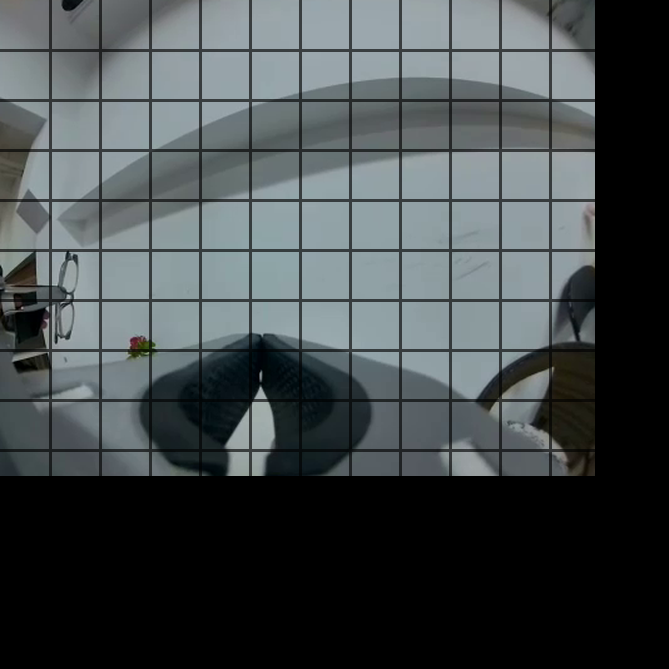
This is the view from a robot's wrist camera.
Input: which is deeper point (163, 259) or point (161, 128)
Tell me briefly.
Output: I'd go with point (163, 259).
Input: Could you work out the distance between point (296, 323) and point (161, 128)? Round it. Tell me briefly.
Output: Around 0.74 meters, point to point.
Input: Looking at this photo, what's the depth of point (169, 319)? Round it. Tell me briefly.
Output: Depth: 0.55 meters.
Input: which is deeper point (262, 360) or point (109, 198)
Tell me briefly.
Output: The farther one is point (109, 198).
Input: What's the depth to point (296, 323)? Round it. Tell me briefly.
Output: I'd say 0.52 meters.
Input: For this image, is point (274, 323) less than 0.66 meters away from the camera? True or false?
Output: true
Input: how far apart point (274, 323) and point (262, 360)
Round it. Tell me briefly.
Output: Straight line: 0.46 meters.
